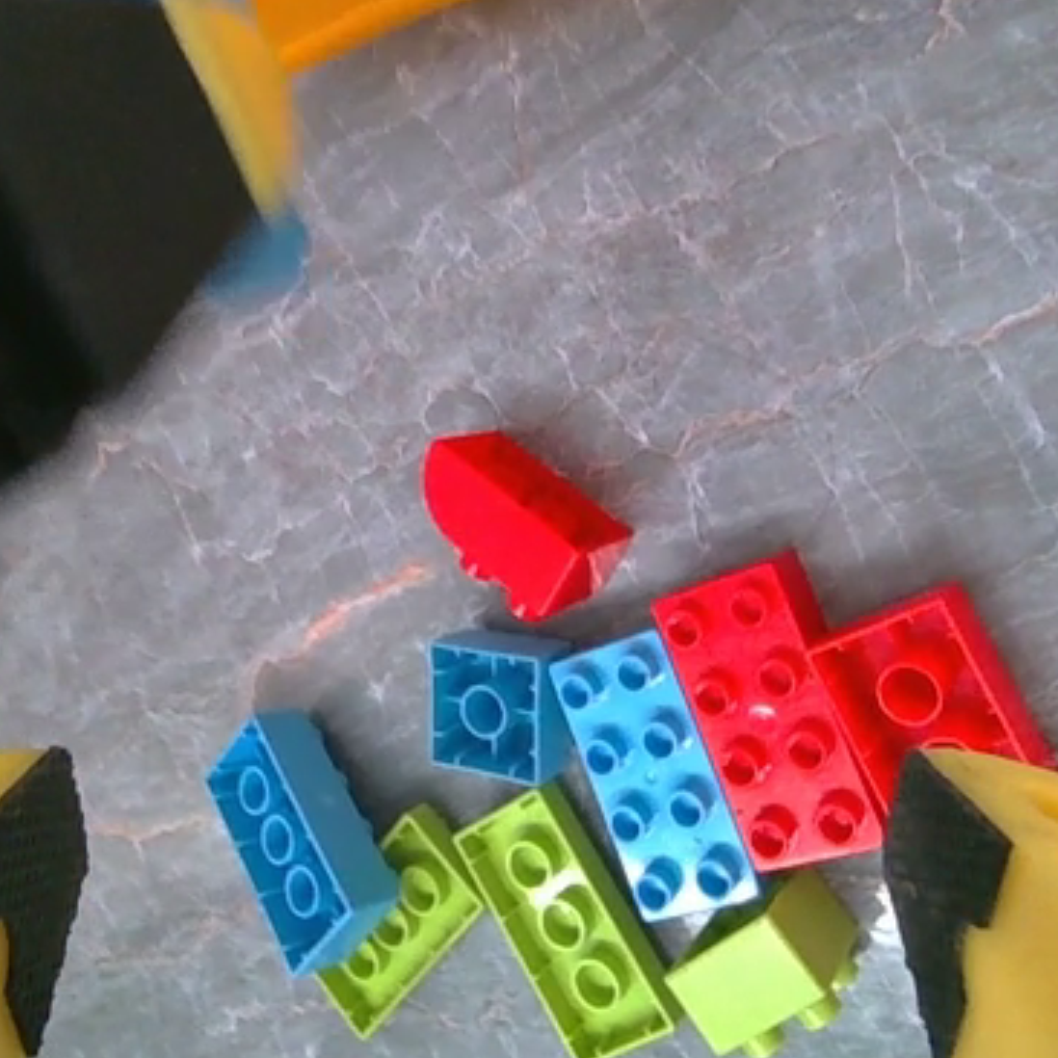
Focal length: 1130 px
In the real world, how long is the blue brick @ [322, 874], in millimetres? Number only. 67
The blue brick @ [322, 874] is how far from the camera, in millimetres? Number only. 304
